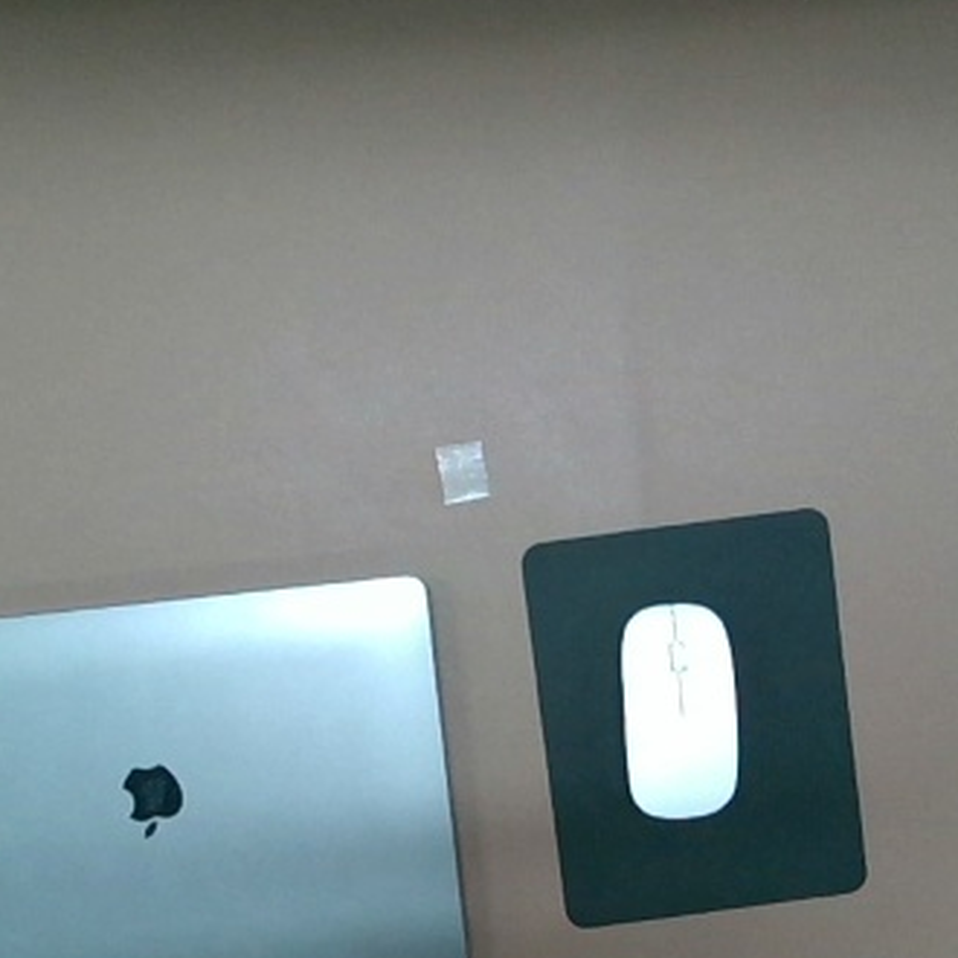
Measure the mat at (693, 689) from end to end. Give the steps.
Real span: about 20.8 cm
Endpoints: (673, 528), (721, 911)
Span in pixels = sqrt((721 - 673)^2 + (911 - 528)^2) = 386 px
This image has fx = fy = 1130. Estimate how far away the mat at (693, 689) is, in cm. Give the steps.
Depth = focal length * real span / span in pixels = 1130 * 20.8 / 386 = 60.9 cm
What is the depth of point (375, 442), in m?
0.59
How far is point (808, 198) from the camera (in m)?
0.59
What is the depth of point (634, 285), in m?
0.59
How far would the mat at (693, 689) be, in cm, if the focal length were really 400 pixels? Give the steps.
Depth = focal length * real span / span in pixels = 400 * 20.8 / 386 = 21.6 cm
